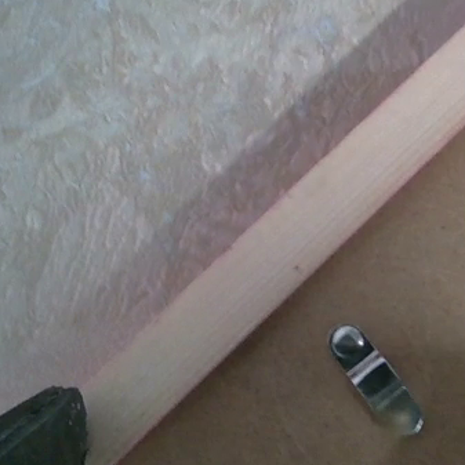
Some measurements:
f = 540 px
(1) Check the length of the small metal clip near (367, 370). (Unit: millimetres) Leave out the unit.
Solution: 26
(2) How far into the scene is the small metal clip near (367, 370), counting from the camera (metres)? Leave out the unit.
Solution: 0.109
